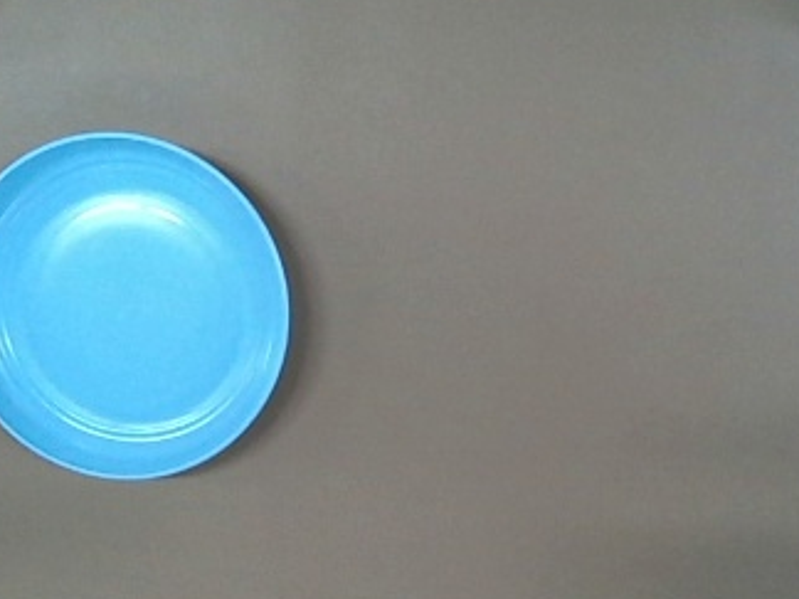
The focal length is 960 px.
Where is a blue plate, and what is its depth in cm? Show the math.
Position in the image: (114, 282)
Edge pixels: (118, 134), (118, 476)
Size in pixels = 476 − 134 = 342 px
Actual size ≈ 19.9 cm
Depth = focal length × actual size / size in pixels = 960 × 19.9 / 342 = 55.9 cm
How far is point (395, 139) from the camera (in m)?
0.538
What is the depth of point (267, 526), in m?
0.581
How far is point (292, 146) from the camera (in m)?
0.543
